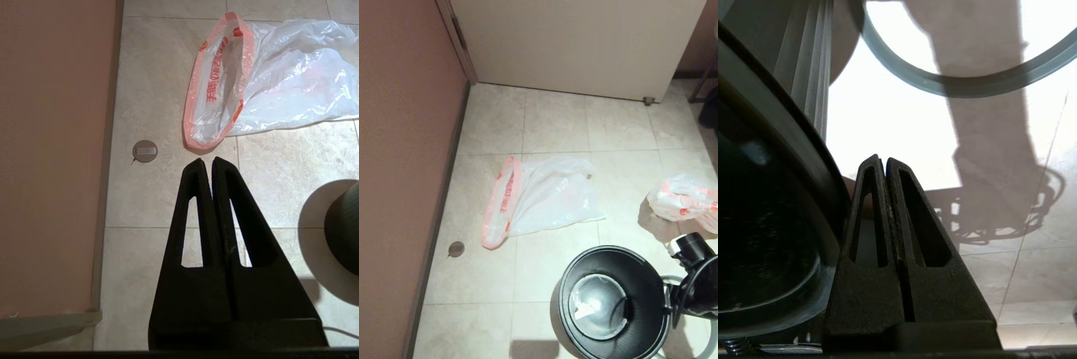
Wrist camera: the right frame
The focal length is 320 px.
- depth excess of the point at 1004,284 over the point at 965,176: 28 cm
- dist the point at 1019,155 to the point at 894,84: 21 cm
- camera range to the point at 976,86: 38 cm
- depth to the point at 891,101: 39 cm
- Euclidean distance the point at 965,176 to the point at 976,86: 16 cm
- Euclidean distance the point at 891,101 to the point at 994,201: 26 cm
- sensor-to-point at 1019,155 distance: 47 cm
